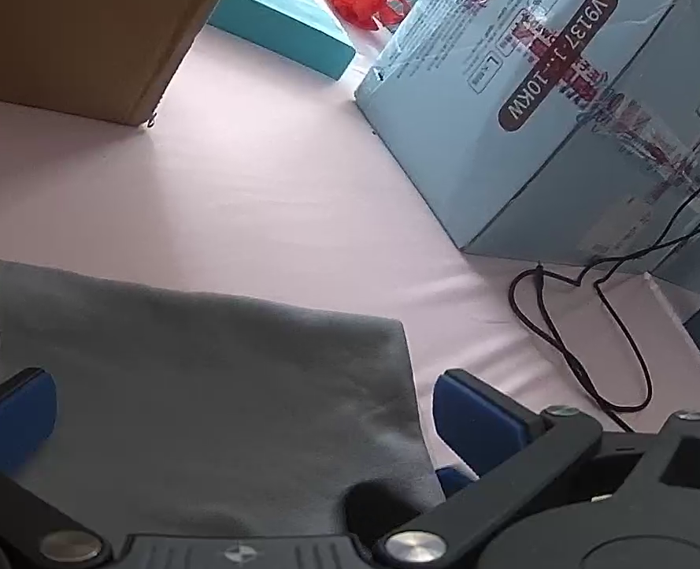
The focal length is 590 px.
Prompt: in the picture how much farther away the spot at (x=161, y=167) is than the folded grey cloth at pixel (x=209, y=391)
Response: 8.7 cm

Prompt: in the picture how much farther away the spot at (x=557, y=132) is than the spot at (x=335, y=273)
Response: 5.7 cm

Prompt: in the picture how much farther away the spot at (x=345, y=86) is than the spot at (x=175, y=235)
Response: 25.7 cm

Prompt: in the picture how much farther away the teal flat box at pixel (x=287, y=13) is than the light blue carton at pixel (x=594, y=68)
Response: 10.9 cm

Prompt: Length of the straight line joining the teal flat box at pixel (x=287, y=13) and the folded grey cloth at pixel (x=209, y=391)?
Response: 36.7 cm

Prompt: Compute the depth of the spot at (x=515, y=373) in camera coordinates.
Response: 35.3 cm

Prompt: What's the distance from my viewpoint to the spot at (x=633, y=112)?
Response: 37.3 cm

